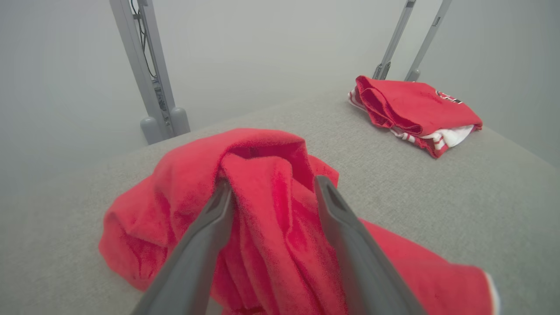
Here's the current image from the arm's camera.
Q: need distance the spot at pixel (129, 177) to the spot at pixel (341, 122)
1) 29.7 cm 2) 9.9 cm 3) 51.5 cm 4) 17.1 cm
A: 1
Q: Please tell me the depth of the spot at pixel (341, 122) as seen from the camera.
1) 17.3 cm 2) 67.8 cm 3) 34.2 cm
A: 3
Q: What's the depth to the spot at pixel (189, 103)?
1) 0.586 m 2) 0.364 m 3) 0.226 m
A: 1
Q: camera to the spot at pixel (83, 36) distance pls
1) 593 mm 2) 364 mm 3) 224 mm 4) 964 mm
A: 2
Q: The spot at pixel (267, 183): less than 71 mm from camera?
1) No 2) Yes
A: 1
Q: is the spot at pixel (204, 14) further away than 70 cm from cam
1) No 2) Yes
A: 1
